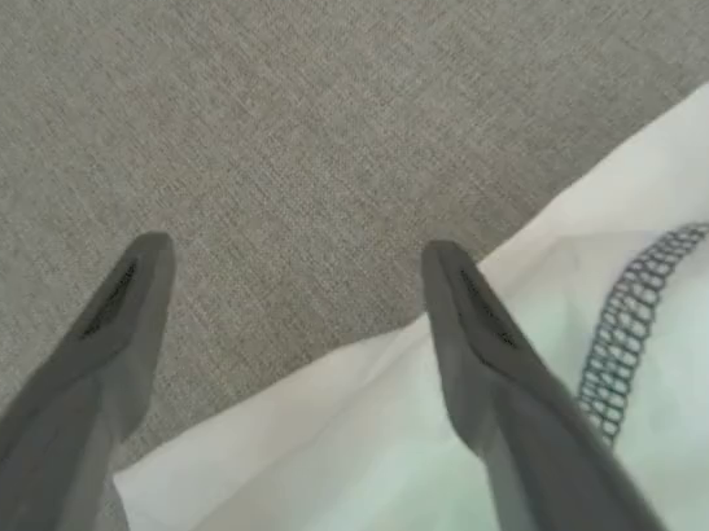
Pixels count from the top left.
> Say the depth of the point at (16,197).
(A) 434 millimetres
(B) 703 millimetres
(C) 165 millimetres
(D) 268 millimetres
C
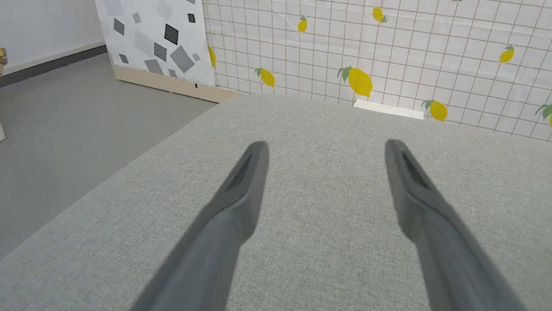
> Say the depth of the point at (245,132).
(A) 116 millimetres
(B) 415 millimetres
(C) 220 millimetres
B
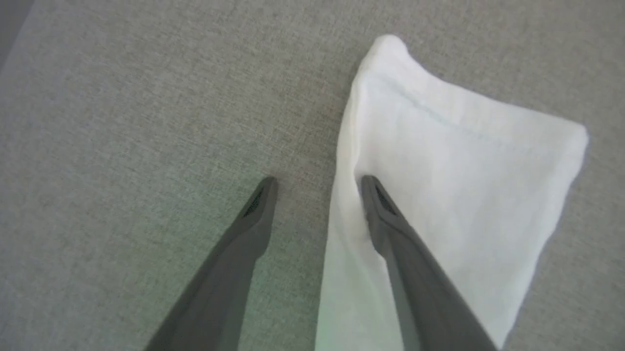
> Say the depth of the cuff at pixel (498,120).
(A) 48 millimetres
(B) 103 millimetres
B
